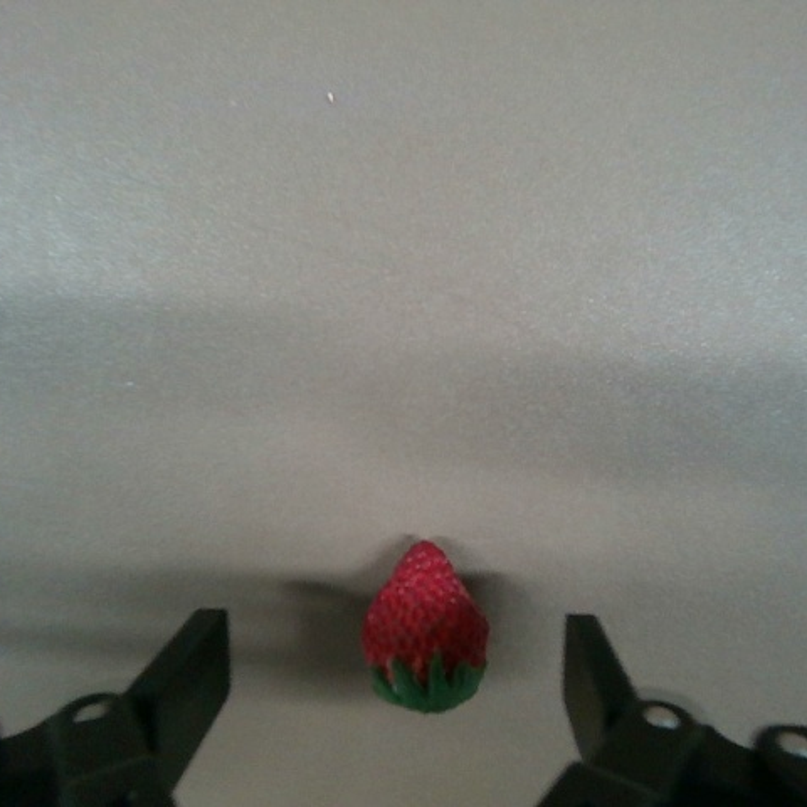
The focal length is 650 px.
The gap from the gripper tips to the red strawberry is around 20 mm.
